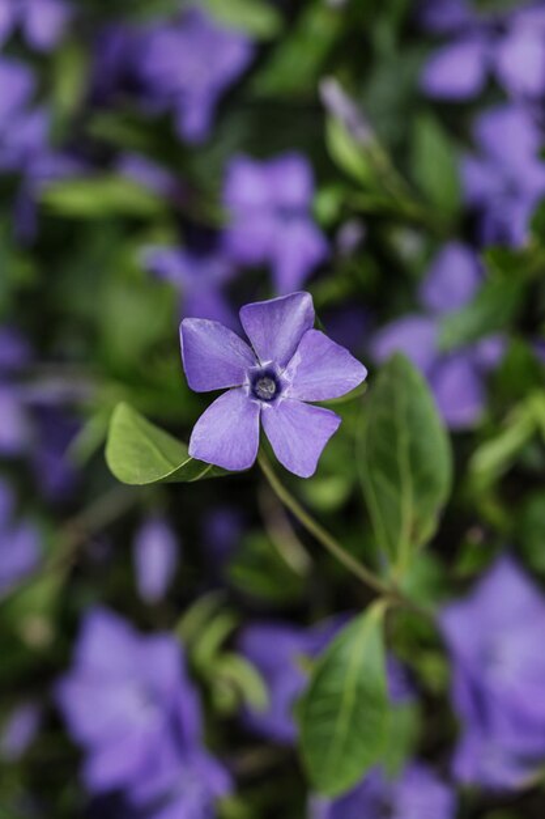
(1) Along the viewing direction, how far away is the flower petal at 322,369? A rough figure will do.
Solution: 23cm.
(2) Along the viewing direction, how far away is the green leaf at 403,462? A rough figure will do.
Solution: 29cm.
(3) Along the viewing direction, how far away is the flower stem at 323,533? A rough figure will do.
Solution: 26cm.
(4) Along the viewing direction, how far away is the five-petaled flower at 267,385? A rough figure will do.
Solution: 24cm.
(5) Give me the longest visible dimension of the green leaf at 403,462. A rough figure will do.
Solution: 4cm.
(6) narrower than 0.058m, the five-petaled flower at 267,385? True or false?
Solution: True.
